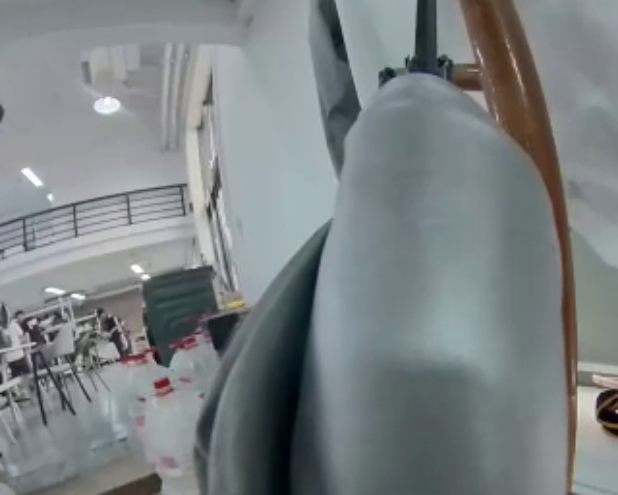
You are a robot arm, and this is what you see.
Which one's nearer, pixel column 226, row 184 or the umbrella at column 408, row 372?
umbrella at column 408, row 372
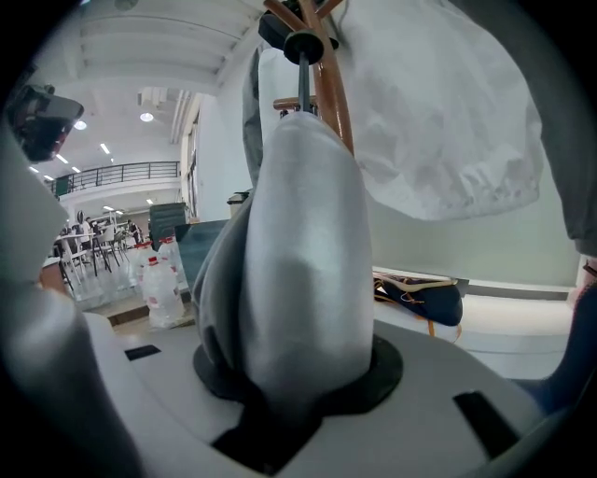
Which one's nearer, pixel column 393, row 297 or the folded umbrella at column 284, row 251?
folded umbrella at column 284, row 251
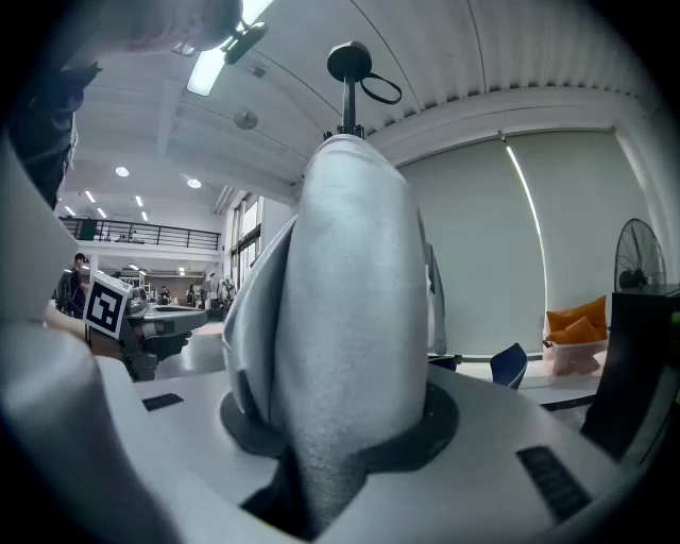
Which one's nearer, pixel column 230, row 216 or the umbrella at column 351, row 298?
umbrella at column 351, row 298
